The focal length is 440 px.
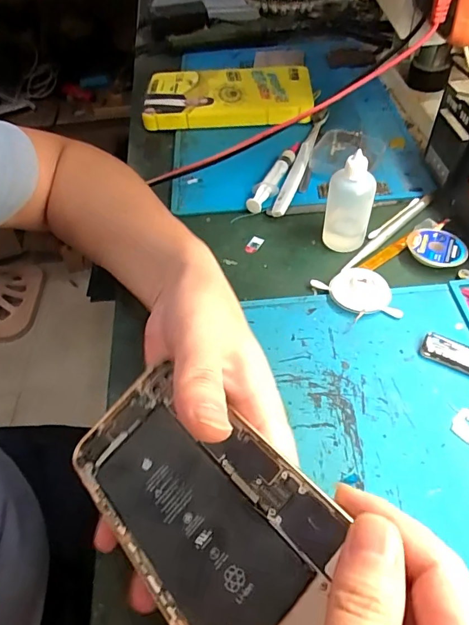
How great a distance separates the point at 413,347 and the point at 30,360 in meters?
1.228

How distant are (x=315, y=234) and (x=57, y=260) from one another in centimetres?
118.4

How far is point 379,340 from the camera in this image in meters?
0.312

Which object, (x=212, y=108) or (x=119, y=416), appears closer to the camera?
(x=119, y=416)

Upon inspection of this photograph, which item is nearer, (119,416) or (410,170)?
(119,416)

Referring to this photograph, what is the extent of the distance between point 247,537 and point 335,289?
8.04 inches

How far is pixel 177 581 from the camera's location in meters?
0.184

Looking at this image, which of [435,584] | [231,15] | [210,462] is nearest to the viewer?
[435,584]

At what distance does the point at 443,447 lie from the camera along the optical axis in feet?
0.860

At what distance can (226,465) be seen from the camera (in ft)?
0.661

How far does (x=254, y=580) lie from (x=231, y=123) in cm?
43.7

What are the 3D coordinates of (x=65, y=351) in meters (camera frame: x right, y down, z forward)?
(-0.504, 0.115, 1.320)

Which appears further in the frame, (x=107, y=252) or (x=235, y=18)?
(x=235, y=18)

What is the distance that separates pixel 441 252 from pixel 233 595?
0.289 m

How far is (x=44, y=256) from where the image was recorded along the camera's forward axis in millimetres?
1386

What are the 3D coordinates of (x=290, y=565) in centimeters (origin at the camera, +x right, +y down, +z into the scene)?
(2.2, 9.7, 17.0)

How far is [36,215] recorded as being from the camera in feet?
1.240

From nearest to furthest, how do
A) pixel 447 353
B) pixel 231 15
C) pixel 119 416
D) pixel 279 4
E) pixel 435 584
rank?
pixel 435 584 < pixel 119 416 < pixel 447 353 < pixel 279 4 < pixel 231 15

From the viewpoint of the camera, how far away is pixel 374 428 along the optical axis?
272 millimetres

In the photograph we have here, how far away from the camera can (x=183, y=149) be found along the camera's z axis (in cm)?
47.3

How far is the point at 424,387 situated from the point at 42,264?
133.8cm

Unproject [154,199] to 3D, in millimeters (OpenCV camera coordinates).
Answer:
(-62, -88, 343)

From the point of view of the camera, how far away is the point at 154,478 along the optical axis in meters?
0.213
